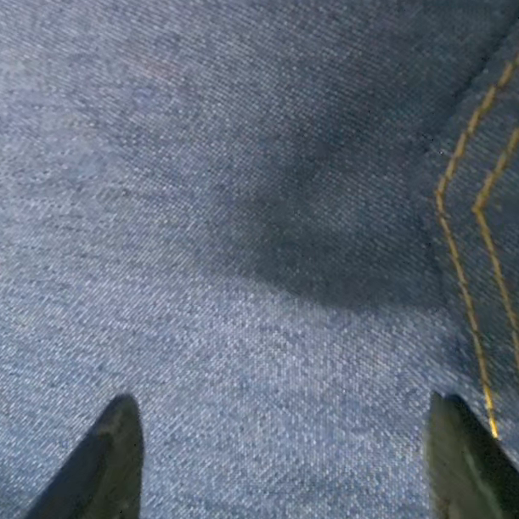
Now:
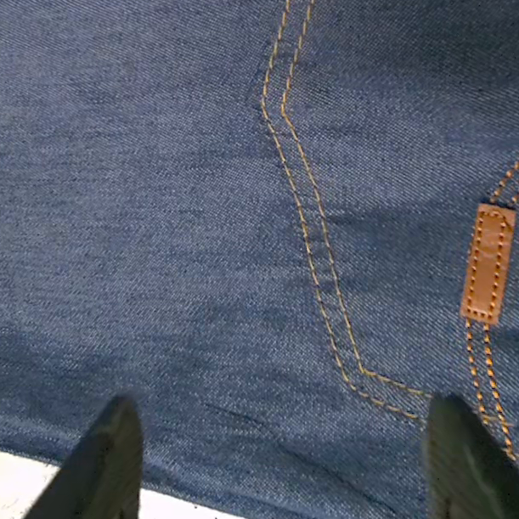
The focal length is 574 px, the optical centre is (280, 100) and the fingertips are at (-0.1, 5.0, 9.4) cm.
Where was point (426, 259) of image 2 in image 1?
out of view
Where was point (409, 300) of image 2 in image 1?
out of view
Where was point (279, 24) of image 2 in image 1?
[509, 58]
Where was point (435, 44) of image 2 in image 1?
out of view
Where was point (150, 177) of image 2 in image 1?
[213, 269]
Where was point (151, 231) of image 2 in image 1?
[210, 350]
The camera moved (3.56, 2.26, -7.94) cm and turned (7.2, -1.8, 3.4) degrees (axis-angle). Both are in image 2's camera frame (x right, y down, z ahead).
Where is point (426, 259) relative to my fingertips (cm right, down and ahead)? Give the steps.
In image 1: out of view, so can't triangulate
Depth by eye ≈ 15.9 cm
Right of the camera ≈ 4.0 cm
Down from the camera ≈ 4.1 cm
From the fingertips = (right, down, depth) - fingertips = (4.0, 4.1, 15.9) - (-0.1, 5.0, 9.4) = (4.1, -0.9, 6.5) cm
If I closed now, would that point be between the fingertips? no
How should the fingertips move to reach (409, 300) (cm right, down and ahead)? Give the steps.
In image 1: out of view, so can't triangulate
Depth by eye ≈ 15.9 cm
Right of the camera ≈ 3.6 cm
Down from the camera ≈ 5.2 cm
From the fingertips = (right, down, depth) - fingertips = (3.6, 5.2, 15.9) - (-0.1, 5.0, 9.4) = (3.7, 0.2, 6.5) cm
If I closed now, would that point be between the fingertips? no
